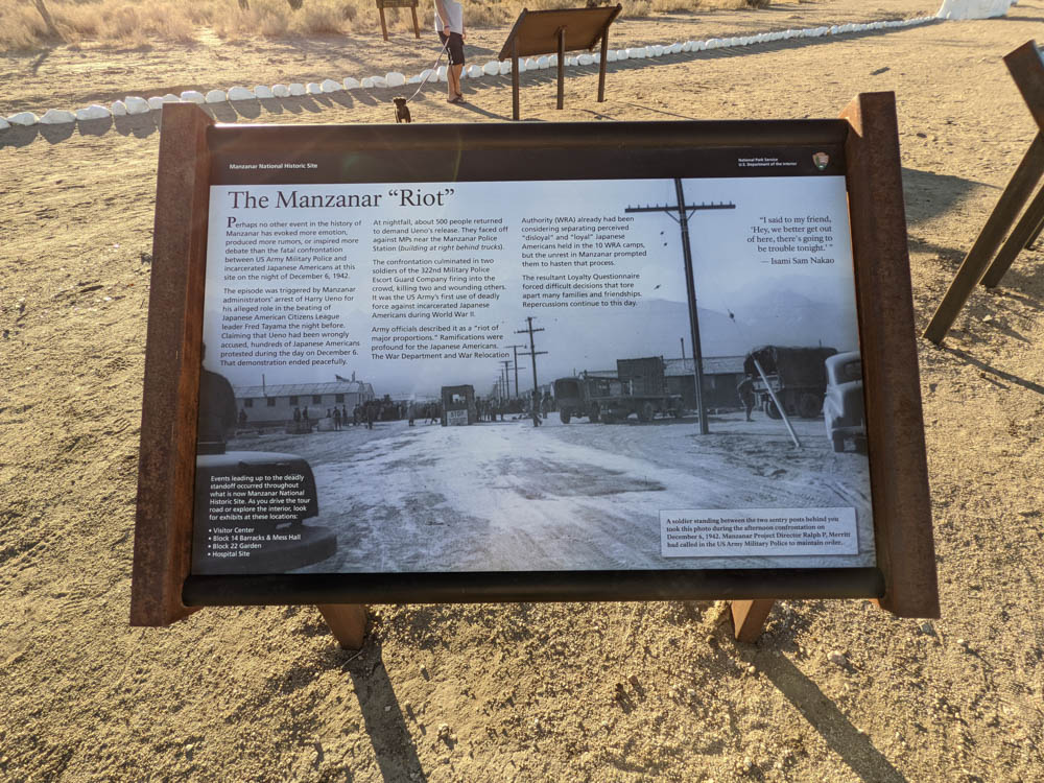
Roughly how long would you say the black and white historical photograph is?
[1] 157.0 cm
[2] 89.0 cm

[2] 89.0 cm

